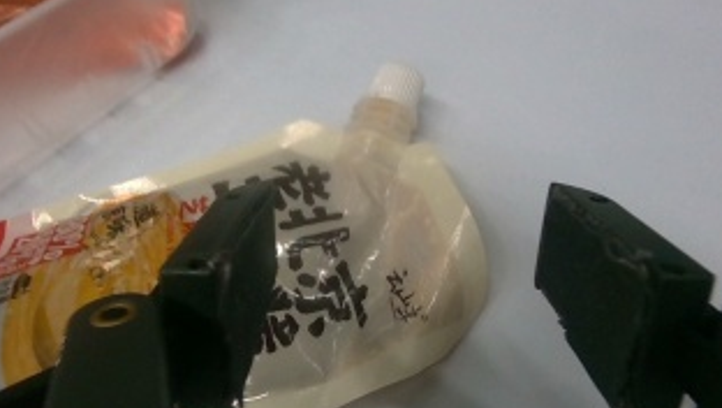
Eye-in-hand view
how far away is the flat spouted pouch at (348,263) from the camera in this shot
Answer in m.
0.135
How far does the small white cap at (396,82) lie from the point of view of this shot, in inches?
6.3
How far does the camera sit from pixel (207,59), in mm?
214
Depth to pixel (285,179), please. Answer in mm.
154
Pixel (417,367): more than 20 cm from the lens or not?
Nope.
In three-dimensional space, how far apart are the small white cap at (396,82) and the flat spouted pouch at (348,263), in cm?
6.2
